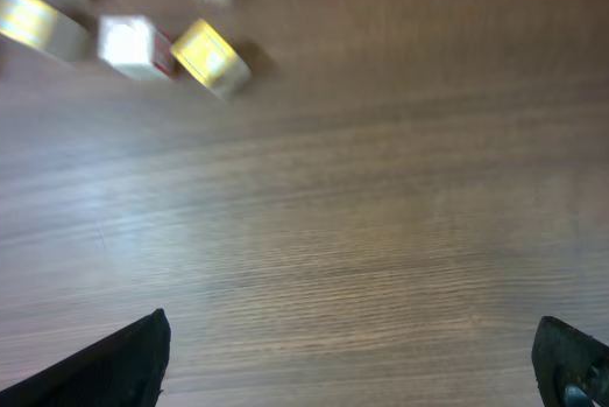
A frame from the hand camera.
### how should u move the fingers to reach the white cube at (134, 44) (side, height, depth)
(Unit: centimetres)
14.3 centimeters to the left, 5.9 centimeters up and 19.1 centimeters forward from the fingertips.

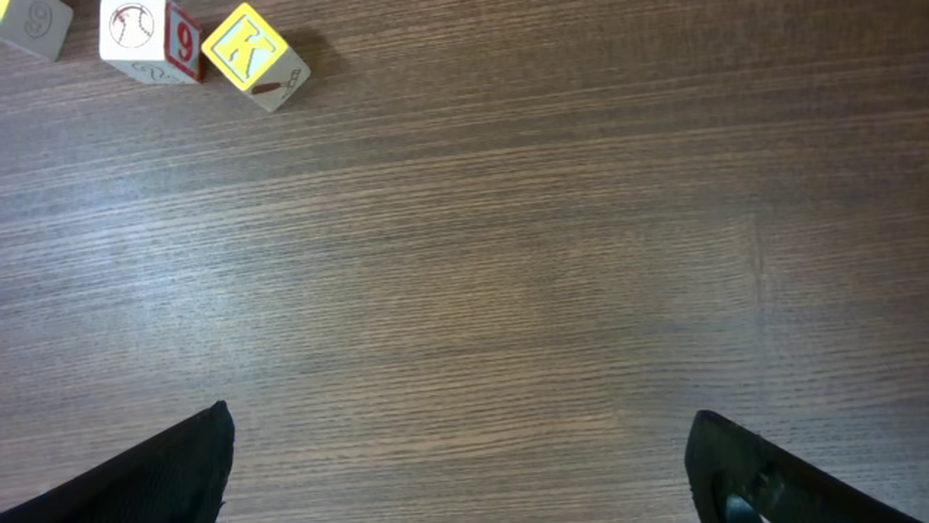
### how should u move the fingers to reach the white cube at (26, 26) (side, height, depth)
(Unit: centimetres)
21.1 centimeters to the left, 8.0 centimeters up and 18.0 centimeters forward from the fingertips.

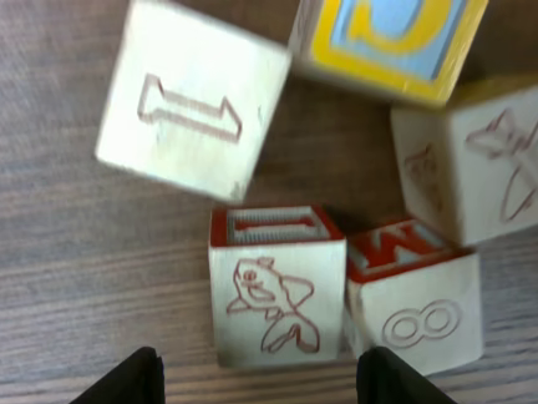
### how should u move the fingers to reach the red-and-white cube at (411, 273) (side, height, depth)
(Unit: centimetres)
3.3 centimeters to the right, 2.3 centimeters up and 0.5 centimeters forward from the fingertips.

